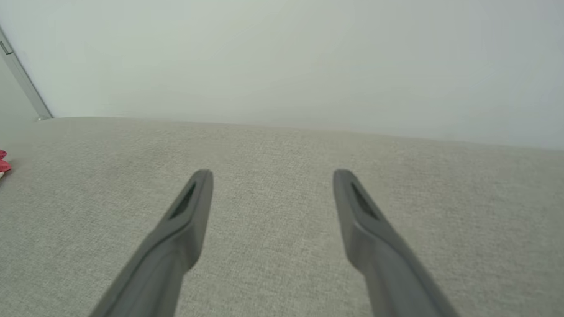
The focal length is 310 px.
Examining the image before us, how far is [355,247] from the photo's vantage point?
8.4 cm

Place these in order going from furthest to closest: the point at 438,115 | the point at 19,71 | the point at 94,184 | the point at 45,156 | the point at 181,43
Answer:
the point at 19,71 > the point at 181,43 > the point at 438,115 > the point at 45,156 > the point at 94,184

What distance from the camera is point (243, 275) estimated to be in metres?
0.217

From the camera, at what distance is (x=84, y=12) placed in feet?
2.040

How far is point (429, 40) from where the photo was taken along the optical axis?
45.2 cm

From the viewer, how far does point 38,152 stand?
42.0cm

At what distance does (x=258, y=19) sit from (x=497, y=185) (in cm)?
42.5

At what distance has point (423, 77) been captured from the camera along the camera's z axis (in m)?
0.484

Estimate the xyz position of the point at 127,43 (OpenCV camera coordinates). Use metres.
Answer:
(-0.331, -0.247, 0.631)

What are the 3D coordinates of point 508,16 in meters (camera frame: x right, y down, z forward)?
(0.301, -0.189, 0.405)

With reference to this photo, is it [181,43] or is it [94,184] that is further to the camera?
[181,43]

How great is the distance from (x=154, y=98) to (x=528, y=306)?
0.720m

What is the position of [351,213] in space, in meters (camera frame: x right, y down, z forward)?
(0.020, 0.016, 0.086)

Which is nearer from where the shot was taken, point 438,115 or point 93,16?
point 438,115

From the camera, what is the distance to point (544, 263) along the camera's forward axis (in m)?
0.205

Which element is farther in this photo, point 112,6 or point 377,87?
point 112,6

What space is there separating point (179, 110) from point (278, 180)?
1.539ft

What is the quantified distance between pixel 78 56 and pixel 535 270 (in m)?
0.885

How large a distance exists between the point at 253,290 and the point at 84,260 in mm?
149

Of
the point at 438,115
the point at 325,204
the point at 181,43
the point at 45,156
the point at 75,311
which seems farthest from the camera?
the point at 181,43

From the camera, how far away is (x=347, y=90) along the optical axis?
53.4 centimetres

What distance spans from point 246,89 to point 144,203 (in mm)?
362

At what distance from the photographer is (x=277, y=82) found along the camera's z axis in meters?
0.570
